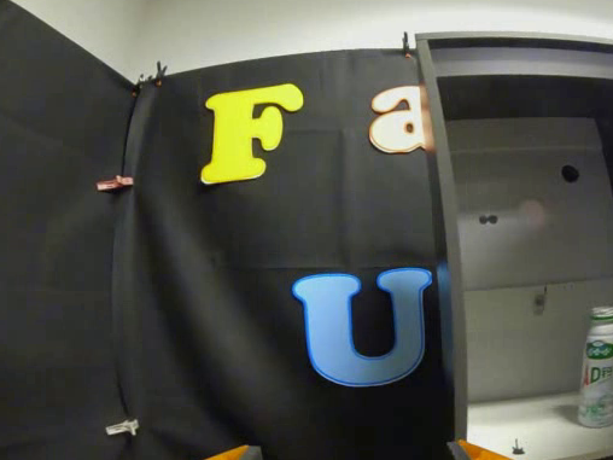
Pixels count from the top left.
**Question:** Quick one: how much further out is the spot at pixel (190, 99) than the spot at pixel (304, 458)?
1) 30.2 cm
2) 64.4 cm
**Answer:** 1) 30.2 cm

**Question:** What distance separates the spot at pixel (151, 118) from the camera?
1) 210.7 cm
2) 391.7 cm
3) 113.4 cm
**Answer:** 3) 113.4 cm

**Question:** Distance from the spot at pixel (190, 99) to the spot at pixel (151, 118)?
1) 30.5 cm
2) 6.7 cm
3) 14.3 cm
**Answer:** 3) 14.3 cm

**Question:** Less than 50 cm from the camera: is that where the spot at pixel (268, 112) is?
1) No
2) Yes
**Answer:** 1) No

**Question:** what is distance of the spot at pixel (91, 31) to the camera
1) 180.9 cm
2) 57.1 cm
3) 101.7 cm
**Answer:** 3) 101.7 cm

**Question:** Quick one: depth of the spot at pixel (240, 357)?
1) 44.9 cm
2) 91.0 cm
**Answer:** 2) 91.0 cm

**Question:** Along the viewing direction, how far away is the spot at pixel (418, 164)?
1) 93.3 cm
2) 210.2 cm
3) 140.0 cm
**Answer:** 1) 93.3 cm

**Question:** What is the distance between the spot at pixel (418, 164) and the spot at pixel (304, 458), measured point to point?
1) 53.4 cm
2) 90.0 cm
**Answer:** 2) 90.0 cm

